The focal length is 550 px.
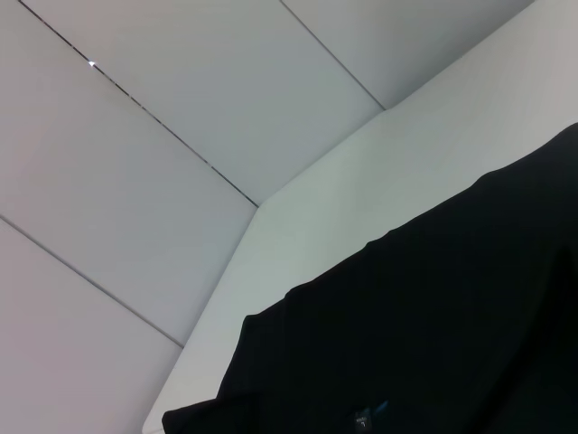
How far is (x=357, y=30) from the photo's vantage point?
95.8 centimetres

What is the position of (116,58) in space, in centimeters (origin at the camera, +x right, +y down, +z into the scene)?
(-36.2, -32.6, 112.0)

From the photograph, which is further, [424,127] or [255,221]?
[255,221]

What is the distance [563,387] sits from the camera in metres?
0.342

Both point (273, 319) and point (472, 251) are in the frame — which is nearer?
point (472, 251)

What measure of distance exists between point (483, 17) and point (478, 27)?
1.7cm

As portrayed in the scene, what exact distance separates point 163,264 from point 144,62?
0.408m

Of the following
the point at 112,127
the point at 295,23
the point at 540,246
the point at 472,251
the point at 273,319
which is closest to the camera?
the point at 540,246

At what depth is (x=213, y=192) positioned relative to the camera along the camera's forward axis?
1.205 m

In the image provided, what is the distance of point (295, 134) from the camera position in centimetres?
112.4

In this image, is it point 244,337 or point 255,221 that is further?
point 255,221

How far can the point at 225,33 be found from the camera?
1027mm

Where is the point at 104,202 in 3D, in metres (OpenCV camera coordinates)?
(-0.359, -0.031, 1.041)

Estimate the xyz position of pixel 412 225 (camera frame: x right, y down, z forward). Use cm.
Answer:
(13.6, 0.7, 63.4)

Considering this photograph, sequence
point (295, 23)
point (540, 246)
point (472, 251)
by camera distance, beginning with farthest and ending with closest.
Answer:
point (295, 23)
point (472, 251)
point (540, 246)

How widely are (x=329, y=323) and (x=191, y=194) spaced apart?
0.620 metres

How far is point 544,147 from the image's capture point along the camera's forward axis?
53.2 centimetres

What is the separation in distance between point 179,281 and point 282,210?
248 mm

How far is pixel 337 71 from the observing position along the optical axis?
3.335 ft

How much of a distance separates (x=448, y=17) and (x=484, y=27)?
0.060m

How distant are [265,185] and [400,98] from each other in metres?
0.370

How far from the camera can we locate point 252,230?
1.197 meters

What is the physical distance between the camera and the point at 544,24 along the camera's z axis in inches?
28.81
